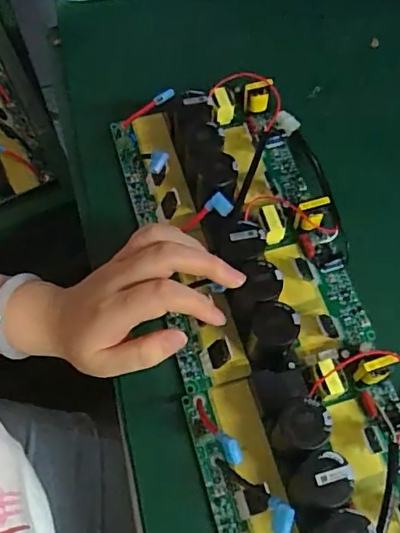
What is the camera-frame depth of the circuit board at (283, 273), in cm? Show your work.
Edges: (189, 90), (299, 367)
Physical size parallel to the image plane ≈ 21.9 cm
Size in the image = sqrt((299 - 189)^2 + (367 - 90)^2) = 298 px
Focal length ≈ 530 px
Depth = focal length * physical size / size in the image = 530 * 21.9 / 298 = 38.9 cm
